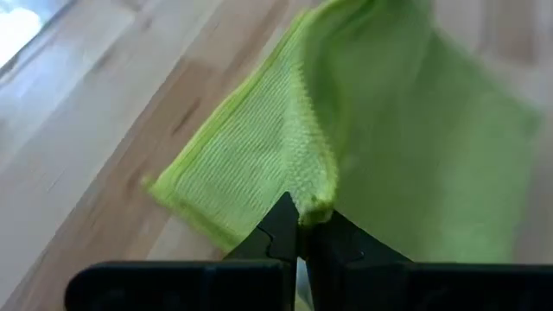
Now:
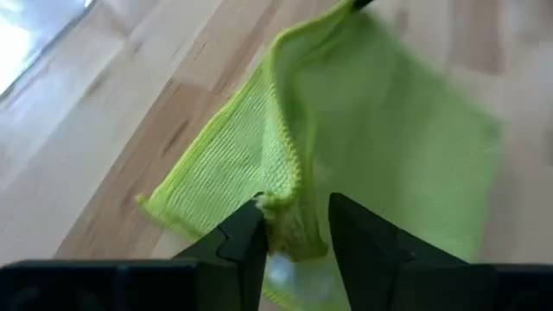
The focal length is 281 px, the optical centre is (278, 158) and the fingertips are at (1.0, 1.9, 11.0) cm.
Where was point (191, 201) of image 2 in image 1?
[200, 186]
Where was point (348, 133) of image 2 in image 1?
[373, 120]
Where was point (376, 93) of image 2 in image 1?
[404, 78]
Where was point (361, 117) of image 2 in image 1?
[387, 104]
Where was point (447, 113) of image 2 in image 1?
[478, 102]
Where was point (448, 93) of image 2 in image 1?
[479, 81]
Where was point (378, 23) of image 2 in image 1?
[413, 1]
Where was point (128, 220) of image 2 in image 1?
[132, 204]
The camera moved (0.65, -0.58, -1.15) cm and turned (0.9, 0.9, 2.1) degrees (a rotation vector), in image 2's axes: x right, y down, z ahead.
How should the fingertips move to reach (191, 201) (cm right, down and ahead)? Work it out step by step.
Same point in image 1: (200, 186)
Lens distortion: small
Corrected for the turn = (200, 186) rotated by (-0.9, -0.9, -2.1) degrees = (196, 194)
Shift in y = 194 - 201 = -7 px, too small to triangulate
Depth by eye ≈ 15.0 cm
Right of the camera = (x - centre x) * depth / focal length = (191 - 278) * 15.0 / 281 = -4.6 cm
Down from the camera = (y - centre y) * depth / focal length = (201 - 158) * 15.0 / 281 = 2.3 cm
From the fingertips = (right, down, depth) - fingertips = (-4.6, 2.3, 15.0) - (1.0, 1.9, 11.0) = (-5.6, 0.4, 4.0) cm
If I closed now, would that point be between the fingertips? no
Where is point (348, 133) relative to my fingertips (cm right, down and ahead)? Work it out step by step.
Same point in image 1: (373, 120)
Lens distortion: small
Corrected for the turn = (373, 120) rotated by (-0.9, -0.9, -2.1) degrees = (367, 121)
Shift in x = 367 - 348 = 19 px
Pixels from centre = 367 - 278 = 89 px
Depth = (focal length * move right - pixels from centre * move ahead) / shift = (281 * 0.65 - 89 * (-1.15)) / 19 = (182.65 - (-102.35)) / 19 = 285 / 19 = 15.0 cm
Right of the camera = (x - centre x) * depth / focal length = (348 - 278) * 15.0 / 281 = 3.7 cm
Down from the camera = (y - centre y) * depth / focal length = (133 - 158) * 15.0 / 281 = -1.3 cm
From the fingertips = (right, down, depth) - fingertips = (3.7, -1.3, 15.0) - (1.0, 1.9, 11.0) = (2.7, -3.2, 4.0) cm
If I closed now, would that point be between the fingertips? no
